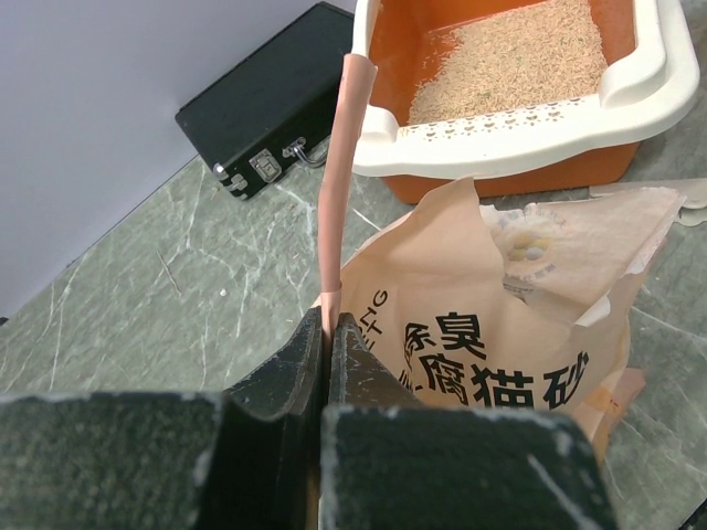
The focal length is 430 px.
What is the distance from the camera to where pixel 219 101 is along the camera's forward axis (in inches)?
24.75

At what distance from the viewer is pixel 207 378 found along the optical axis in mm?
463

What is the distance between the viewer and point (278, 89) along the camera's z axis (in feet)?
1.920

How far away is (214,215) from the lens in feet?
1.966

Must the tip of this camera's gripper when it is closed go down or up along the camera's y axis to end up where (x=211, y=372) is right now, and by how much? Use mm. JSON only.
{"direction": "down", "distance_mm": 95}

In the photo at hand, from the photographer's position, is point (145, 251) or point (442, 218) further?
point (145, 251)

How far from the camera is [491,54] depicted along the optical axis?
1.753 ft

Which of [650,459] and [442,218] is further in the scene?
[650,459]

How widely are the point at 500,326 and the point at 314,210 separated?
1.267ft

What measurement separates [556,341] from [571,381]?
0.091 ft

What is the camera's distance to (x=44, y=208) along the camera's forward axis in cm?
62.8

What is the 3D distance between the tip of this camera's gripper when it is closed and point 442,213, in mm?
54

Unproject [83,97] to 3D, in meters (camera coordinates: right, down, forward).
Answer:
(-0.364, -0.230, 0.579)

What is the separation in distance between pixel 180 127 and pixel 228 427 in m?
0.685

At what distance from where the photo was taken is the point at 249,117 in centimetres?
57.7

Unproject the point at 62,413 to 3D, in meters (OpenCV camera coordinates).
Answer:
(-0.023, 0.011, 0.033)

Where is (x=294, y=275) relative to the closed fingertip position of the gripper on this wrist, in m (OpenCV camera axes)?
(-0.059, -0.009, 0.341)

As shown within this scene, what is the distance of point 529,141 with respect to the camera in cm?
32.4

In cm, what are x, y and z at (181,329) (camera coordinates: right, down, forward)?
(-20.3, 7.4, 51.3)

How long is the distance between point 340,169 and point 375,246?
0.049 metres

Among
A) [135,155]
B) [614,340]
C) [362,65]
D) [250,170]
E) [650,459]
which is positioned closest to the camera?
[362,65]

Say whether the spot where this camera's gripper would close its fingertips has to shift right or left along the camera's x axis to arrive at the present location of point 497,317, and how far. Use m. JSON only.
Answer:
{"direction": "right", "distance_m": 0.063}

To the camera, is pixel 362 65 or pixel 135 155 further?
pixel 135 155

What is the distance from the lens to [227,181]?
1.809 ft

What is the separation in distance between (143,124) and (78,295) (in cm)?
27.0

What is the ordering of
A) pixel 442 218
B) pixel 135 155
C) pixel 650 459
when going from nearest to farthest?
pixel 442 218 < pixel 650 459 < pixel 135 155

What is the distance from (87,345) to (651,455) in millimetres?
615
